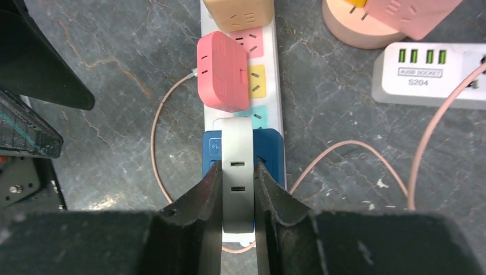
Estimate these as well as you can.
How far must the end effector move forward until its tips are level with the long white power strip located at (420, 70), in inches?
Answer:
4.0
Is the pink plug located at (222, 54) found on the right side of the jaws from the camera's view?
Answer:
nope
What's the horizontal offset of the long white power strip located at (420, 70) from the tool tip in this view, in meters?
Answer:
right by 0.159
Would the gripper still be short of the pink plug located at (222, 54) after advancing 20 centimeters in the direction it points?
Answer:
nope
